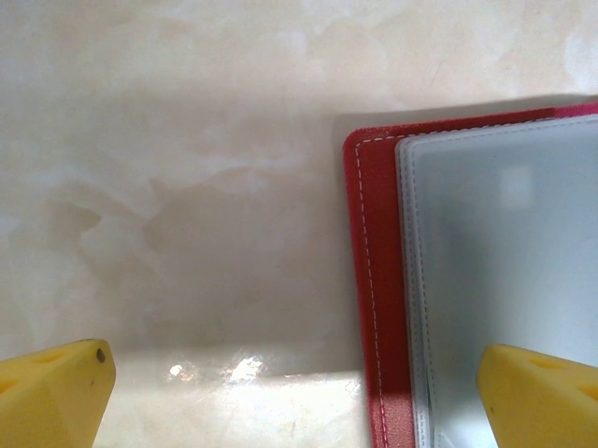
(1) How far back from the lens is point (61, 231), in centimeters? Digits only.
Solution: 9.8
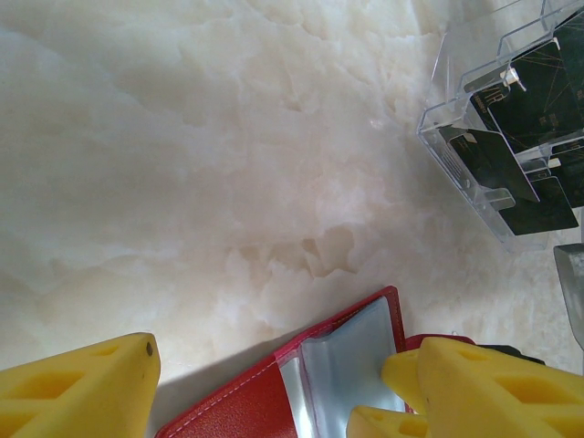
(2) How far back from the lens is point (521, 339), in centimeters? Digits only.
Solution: 38.0
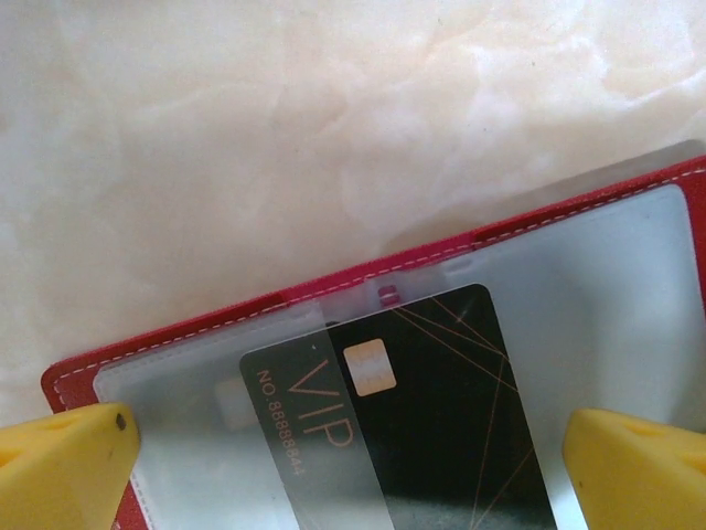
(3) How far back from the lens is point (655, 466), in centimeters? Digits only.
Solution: 6.8
